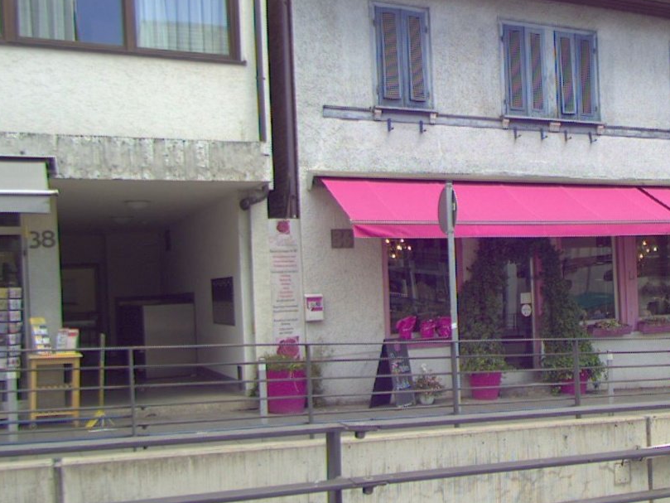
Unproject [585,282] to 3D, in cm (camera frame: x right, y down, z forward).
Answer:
(575, 69, 1814)

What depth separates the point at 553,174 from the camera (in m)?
13.7

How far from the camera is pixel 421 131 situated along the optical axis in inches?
511

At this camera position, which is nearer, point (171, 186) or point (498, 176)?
point (171, 186)

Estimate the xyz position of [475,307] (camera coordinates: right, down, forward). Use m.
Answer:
(2.26, 0.87, 12.91)

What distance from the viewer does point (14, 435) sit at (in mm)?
9597

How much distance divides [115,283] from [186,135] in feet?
30.7

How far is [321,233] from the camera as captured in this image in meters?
12.4

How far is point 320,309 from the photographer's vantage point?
1228cm

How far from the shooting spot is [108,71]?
1146 cm

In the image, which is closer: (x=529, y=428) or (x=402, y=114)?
(x=529, y=428)

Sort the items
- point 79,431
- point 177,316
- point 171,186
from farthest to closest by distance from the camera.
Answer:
point 177,316
point 171,186
point 79,431

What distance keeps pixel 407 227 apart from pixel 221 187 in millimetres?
2962

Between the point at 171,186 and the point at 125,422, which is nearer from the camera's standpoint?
the point at 125,422

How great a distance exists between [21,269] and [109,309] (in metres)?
8.44

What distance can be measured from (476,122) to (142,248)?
370 inches

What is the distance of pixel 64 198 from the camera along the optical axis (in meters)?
13.4

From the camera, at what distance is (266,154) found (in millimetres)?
12104

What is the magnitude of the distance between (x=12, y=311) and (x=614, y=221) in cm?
857

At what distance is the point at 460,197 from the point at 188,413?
4.85m

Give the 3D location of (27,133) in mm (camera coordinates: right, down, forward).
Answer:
(-3471, -1300, 10214)

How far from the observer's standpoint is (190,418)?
10.8 m

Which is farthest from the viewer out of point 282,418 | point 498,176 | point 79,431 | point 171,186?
point 498,176
